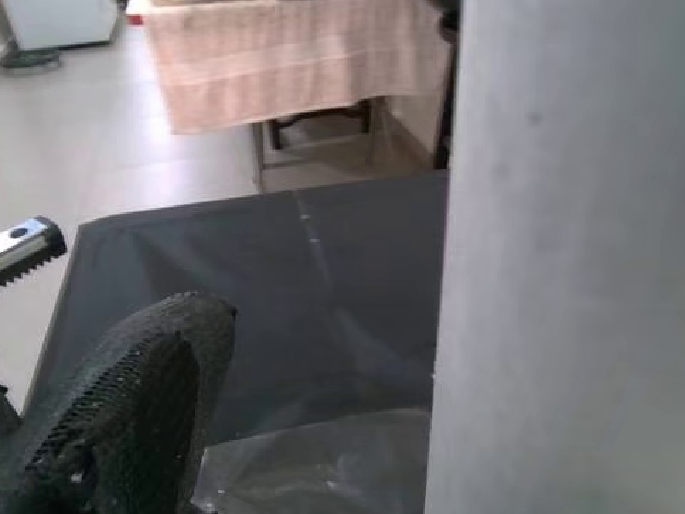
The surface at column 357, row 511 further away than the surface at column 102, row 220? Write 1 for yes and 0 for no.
0
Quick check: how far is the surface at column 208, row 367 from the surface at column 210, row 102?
39.4 inches.
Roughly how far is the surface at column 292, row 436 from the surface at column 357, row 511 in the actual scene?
1.8 inches.
